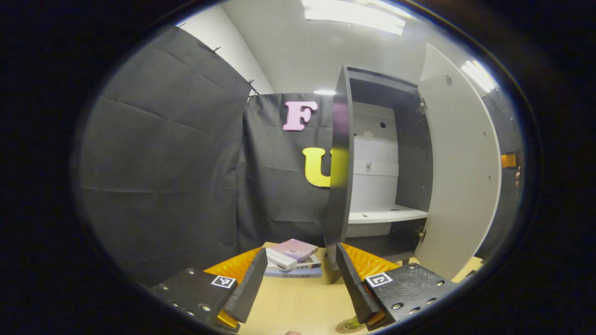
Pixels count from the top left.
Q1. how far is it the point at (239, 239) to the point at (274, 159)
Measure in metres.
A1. Roughly 0.799 m.

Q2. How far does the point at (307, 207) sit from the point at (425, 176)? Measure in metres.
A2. 0.806 m

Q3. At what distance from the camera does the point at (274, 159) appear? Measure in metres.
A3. The camera is 1.134 m from the point at (274, 159).

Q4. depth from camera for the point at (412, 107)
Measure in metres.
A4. 0.524 m, roughly.

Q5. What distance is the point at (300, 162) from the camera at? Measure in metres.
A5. Around 1.133 m.

